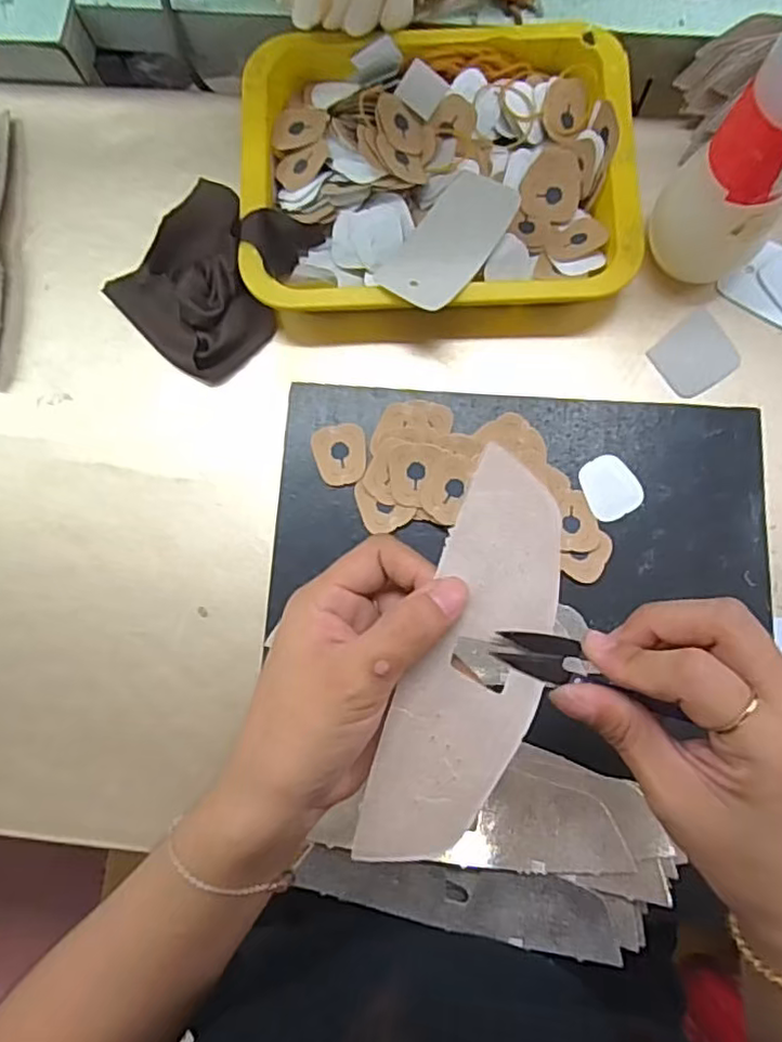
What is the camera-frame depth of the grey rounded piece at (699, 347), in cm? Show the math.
Opposite edges: (662, 379), (725, 332)
Actual span parallel to the image plane ~ 5.3 cm
Apparent span = sqrt((725 - 662)**2 + (379 - 332)**2) = 79 px
Focal length ~ 670 px
Depth = focal length * actual span / apparent span = 670 * 5.3 / 79 = 44.9 cm
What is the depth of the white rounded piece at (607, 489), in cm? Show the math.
Opposite edges: (594, 459), (625, 516)
Actual span parallel to the image plane ~ 4.1 cm
Apparent span = sqrt((625 - 594)**2 + (516 - 459)**2) = 65 px
Depth = focal length * actual span / apparent span = 670 * 4.1 / 65 = 42.3 cm
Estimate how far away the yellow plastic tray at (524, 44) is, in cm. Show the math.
Opposite edges: (239, 170), (638, 170)
Actual span parallel to the image plane ~ 26.5 cm
Apparent span = 638 - 239 = 399 px
Depth = focal length * actual span / apparent span = 670 * 26.5 / 399 = 44.5 cm
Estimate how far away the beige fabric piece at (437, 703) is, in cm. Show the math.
Opposite edges: (510, 453), (371, 861)
Actual span parallel to the image plane ~ 17.1 cm
Apparent span = sqrt((510 - 371)**2 + (861 - 453)**2) = 431 px
Depth = focal length * actual span / apparent span = 670 * 17.1 / 431 = 26.6 cm
